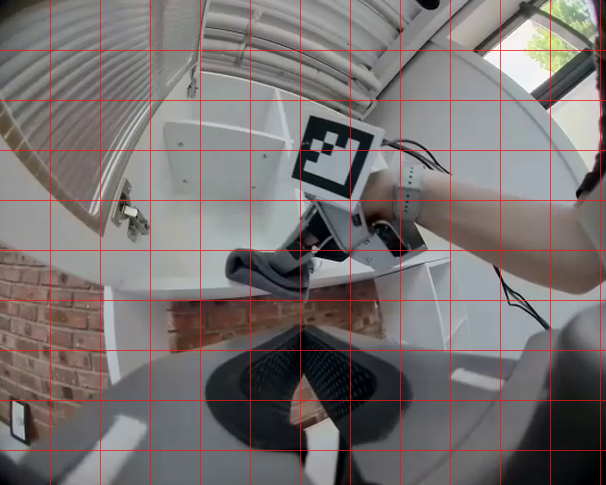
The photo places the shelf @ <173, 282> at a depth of 7.0 in.
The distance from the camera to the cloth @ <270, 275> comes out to 8.1 in.
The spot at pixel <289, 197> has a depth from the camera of 13.3 in.
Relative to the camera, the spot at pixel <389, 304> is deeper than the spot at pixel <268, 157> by 6.7 in.
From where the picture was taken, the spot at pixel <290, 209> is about 13.2 in away.
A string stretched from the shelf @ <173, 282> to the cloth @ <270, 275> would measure 4.8 in.
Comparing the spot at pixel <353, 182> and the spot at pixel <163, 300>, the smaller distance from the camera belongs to the spot at pixel <353, 182>.
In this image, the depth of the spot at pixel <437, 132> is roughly 33.1 in.
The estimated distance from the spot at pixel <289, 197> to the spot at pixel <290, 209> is 1.1 in.
